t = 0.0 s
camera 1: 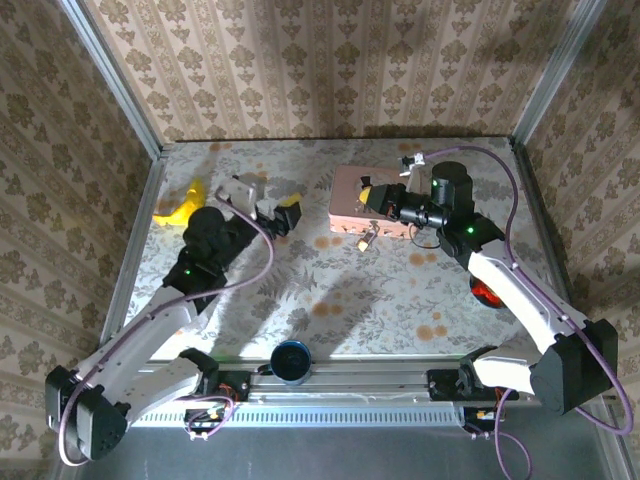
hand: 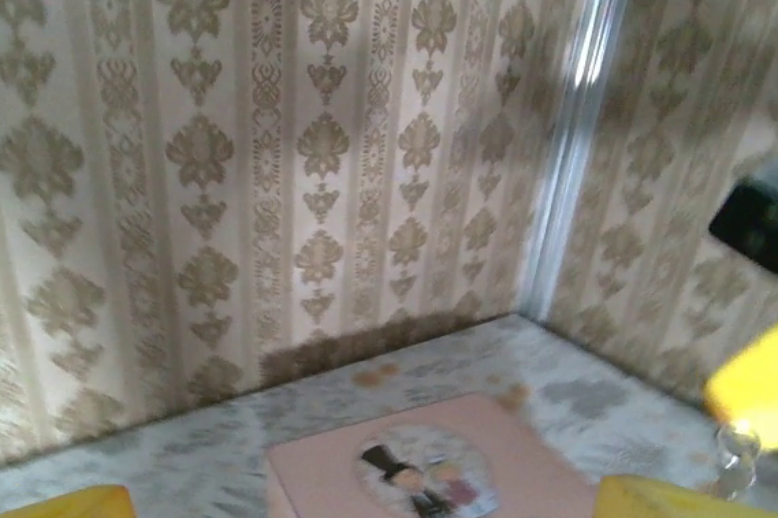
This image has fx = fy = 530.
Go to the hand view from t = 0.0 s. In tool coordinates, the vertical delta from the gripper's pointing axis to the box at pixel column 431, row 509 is 10 inches down.
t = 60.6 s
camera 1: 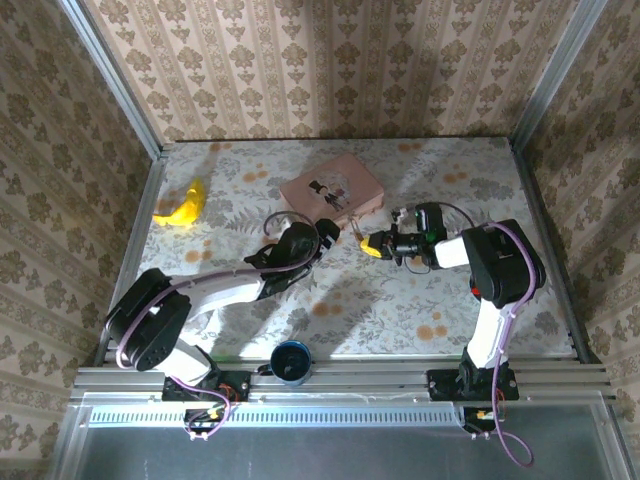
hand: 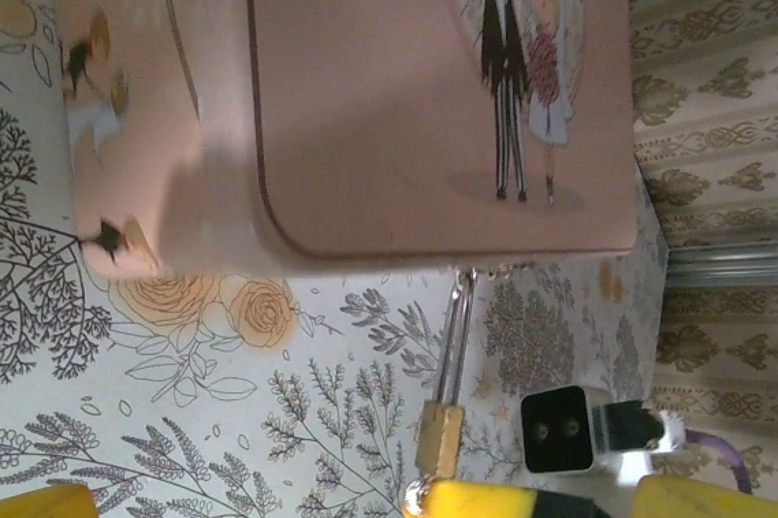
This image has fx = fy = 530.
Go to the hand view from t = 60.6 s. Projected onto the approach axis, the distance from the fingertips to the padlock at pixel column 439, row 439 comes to 3 inches.
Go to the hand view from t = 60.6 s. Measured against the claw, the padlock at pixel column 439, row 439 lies right.
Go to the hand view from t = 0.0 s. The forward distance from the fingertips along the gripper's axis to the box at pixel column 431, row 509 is 9 inches.
